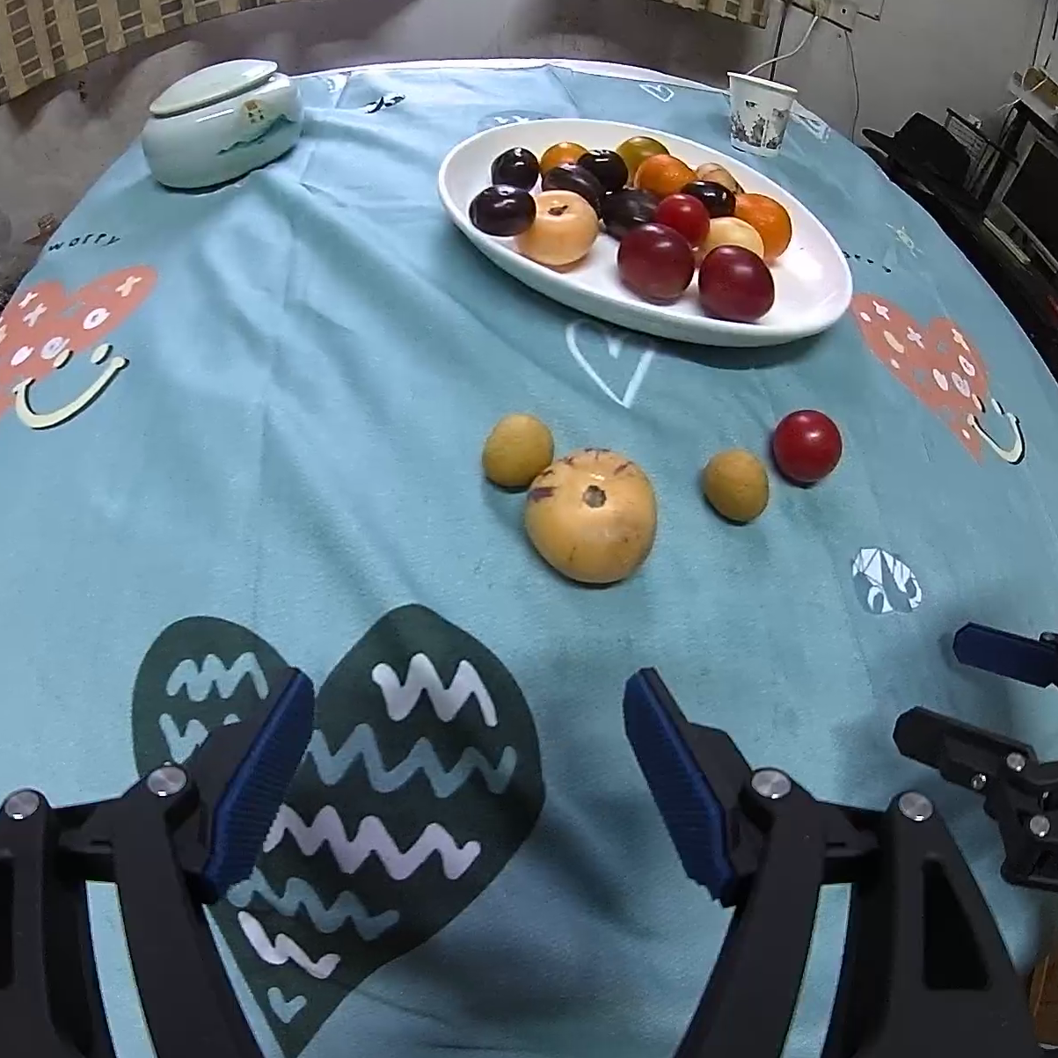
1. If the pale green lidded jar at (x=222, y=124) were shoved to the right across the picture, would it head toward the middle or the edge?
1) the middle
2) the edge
1)
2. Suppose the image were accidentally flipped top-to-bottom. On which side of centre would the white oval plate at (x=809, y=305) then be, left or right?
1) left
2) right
2)
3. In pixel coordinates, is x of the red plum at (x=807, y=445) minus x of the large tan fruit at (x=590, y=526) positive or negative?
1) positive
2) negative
1)
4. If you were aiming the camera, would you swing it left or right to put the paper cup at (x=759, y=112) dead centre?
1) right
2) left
1)
